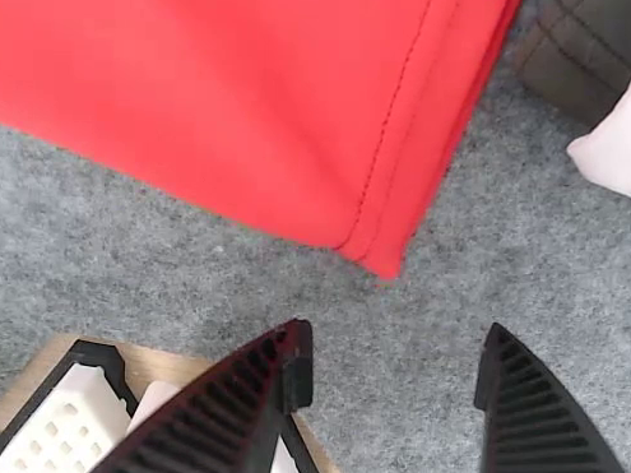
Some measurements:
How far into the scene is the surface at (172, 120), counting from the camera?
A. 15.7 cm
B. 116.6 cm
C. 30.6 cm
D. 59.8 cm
A
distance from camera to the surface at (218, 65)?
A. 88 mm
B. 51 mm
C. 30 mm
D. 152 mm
D
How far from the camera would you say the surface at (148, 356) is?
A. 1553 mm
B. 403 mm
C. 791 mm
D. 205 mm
D
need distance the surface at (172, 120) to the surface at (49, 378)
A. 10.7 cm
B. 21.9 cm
A
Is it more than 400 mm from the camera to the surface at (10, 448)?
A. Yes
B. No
B
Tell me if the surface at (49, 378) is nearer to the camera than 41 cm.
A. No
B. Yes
B
